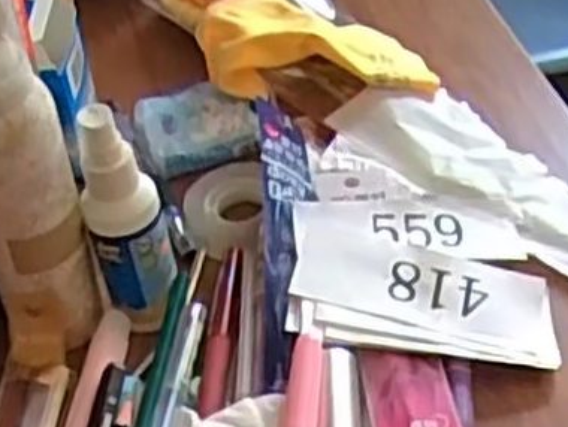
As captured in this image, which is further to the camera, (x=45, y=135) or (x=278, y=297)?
(x=278, y=297)

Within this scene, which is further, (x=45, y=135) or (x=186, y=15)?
(x=186, y=15)

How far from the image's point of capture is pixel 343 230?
0.498m

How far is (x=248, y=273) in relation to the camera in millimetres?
495

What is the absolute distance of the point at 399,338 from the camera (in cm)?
45.5

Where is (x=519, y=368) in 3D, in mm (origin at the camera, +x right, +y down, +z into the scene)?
(98, 64, 451)

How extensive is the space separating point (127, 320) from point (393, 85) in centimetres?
20.5

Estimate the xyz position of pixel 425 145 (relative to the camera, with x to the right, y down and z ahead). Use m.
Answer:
(0.075, -0.036, 0.563)

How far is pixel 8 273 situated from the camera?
1.520 feet

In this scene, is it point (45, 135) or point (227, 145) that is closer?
point (45, 135)

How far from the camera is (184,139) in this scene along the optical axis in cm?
58.0

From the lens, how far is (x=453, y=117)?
584 mm

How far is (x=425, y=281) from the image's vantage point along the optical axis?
18.69 inches

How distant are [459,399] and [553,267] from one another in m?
0.086

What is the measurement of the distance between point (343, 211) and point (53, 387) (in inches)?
6.18

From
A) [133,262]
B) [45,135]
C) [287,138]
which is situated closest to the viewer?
[45,135]

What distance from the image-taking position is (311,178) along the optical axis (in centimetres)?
54.9

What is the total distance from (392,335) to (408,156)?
134 mm

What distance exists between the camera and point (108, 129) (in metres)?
0.436

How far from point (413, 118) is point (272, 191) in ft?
0.331

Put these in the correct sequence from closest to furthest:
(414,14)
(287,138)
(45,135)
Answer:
1. (45,135)
2. (287,138)
3. (414,14)

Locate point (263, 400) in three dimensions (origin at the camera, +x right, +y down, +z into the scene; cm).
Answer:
(-0.8, 7.7, 44.0)

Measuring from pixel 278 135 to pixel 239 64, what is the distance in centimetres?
6.0
